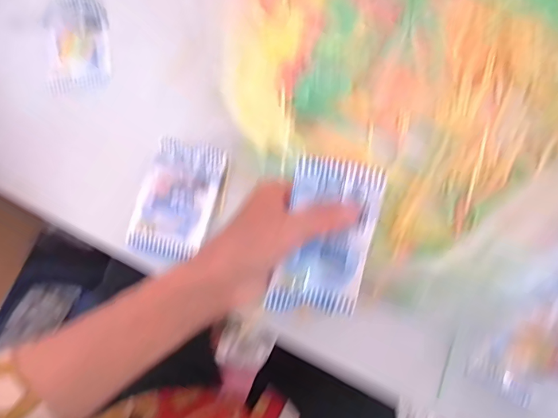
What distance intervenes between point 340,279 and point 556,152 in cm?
27.8

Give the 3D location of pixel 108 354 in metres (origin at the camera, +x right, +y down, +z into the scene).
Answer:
(-0.114, 0.098, 0.306)

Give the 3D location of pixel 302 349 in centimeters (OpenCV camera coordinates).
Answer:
(3.3, 19.6, 63.7)

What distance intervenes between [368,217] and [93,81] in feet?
1.162

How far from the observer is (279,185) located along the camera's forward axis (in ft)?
1.058

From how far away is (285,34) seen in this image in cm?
45.4

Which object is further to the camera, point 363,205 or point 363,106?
point 363,106

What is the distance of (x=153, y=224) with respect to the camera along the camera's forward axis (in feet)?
1.427

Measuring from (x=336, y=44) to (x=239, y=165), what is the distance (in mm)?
154

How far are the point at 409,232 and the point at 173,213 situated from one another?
224 mm

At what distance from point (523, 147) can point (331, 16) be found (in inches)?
9.14

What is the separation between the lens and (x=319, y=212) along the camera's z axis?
0.321 m

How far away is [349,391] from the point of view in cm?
61.5

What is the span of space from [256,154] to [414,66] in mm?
187

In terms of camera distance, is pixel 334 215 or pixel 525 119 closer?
pixel 334 215

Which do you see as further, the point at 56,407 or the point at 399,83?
the point at 399,83

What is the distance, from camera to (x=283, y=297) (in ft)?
1.107

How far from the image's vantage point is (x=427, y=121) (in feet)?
1.520

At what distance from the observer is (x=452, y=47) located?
0.470 metres

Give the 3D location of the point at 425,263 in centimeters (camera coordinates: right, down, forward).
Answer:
(13.1, 4.8, 40.7)

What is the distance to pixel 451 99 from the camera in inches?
18.43
